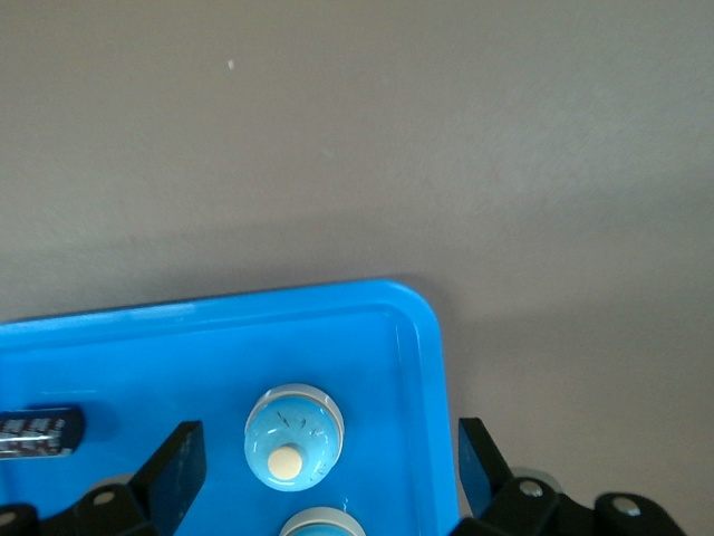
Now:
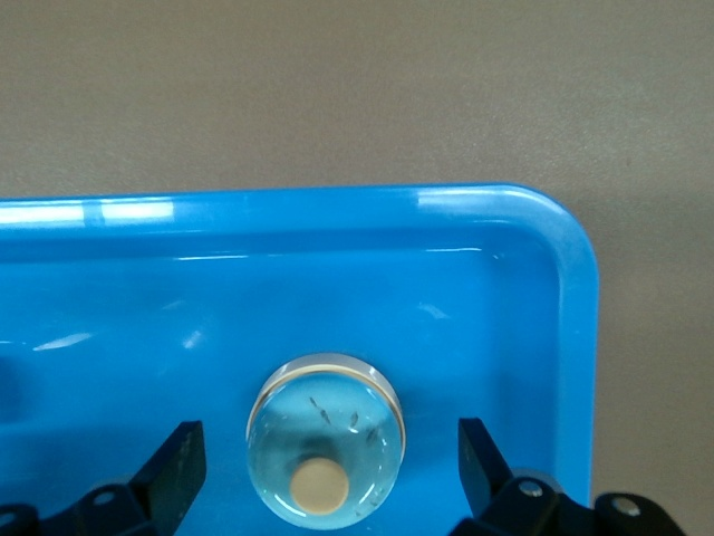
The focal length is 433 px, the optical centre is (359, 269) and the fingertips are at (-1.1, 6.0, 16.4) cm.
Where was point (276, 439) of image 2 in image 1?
[260, 438]
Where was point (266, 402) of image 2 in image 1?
[255, 416]
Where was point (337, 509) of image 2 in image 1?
[298, 477]
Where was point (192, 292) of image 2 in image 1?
[207, 351]
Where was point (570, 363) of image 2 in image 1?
[429, 378]
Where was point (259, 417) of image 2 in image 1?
[251, 425]
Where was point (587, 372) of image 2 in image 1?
[440, 383]
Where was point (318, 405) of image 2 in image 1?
[282, 416]
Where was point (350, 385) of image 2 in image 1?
[301, 402]
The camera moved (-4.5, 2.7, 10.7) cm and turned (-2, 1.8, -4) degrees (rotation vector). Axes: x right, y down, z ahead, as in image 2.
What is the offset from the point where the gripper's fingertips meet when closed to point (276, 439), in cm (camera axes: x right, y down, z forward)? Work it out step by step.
Same point in image 1: (260, 438)
Lens distortion: small
Corrected for the turn = (260, 438) rotated by (2, -1.8, 4) degrees = (236, 414)
Disparity in x = 236 - 276 = -40 px
Pixels from centre = 236 - 359 = -123 px
Depth = (focal length × move right - pixels from centre × move ahead) / disparity = (433 × (-4.5) - (-123) × 10.7) / (-40) = (-1948.5 - (-1316.1)) / (-40) = -632.4 / (-40) = 15.8 cm
Right of the camera = (x - centre x) × depth / focal length = (276 - 359) × 15.8 / 433 = -3.0 cm
Down from the camera = (y - centre y) × depth / focal length = (439 - 269) × 15.8 / 433 = 6.2 cm
Offset = (right, down, depth) - fingertips = (-3.0, 6.2, 15.8) - (-1.1, 6.0, 16.4) = (-1.9, 0.2, -0.6) cm
Between the fingers? yes
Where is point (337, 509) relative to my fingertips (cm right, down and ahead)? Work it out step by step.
Same point in image 1: (298, 477)
Lens distortion: small
Corrected for the turn = (298, 477) rotated by (2, -1.8, 4) degrees = (271, 455)
Disparity in x = 271 - 337 = -66 px
Pixels from centre = 271 - 359 = -88 px
Depth = (focal length × move right - pixels from centre × move ahead) / disparity = (433 × (-4.5) - (-88) × 10.7) / (-66) = (-1948.5 - (-941.6)) / (-66) = -1006.9 / (-66) = 15.3 cm
Right of the camera = (x - centre x) × depth / focal length = (337 - 359) × 15.3 / 433 = -0.8 cm
Down from the camera = (y - centre y) × depth / focal length = (509 - 269) × 15.3 / 433 = 8.5 cm
Offset = (right, down, depth) - fingertips = (-0.8, 8.5, 15.3) - (-1.1, 6.0, 16.4) = (0.3, 2.5, -1.1) cm
Between the fingers? no
